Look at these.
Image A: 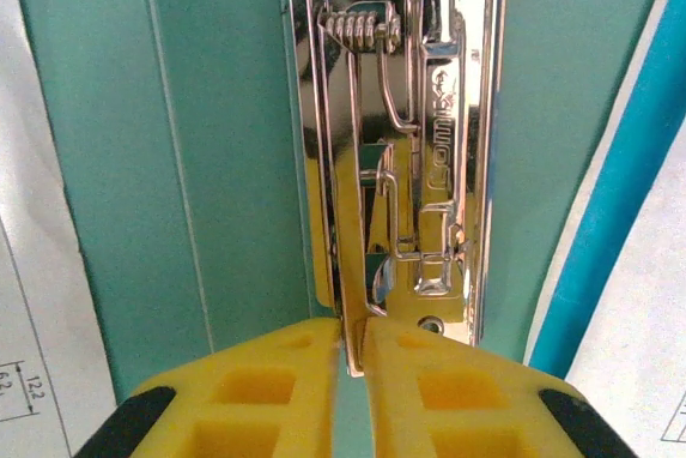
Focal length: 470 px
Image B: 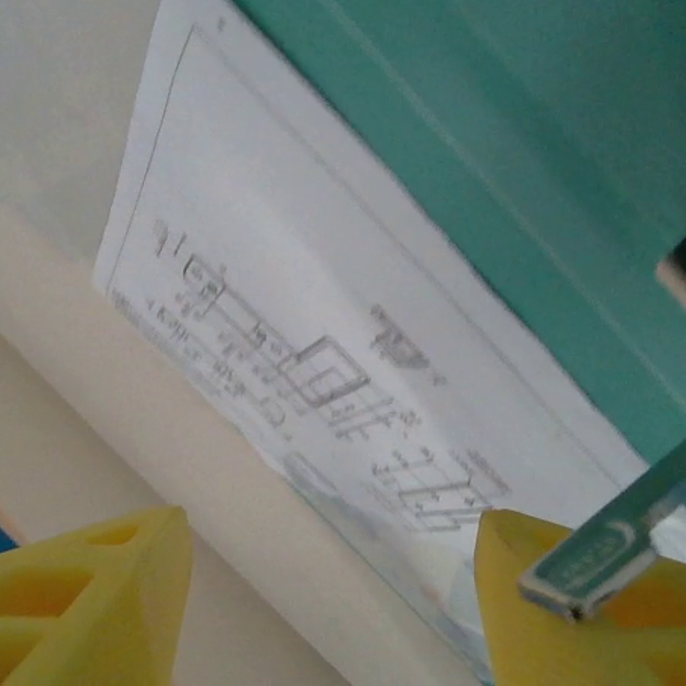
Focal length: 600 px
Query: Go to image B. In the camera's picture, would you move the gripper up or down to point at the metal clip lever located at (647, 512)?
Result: up
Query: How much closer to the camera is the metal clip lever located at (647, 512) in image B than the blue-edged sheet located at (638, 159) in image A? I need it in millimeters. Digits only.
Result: 21
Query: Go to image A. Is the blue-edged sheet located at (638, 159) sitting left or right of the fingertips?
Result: right
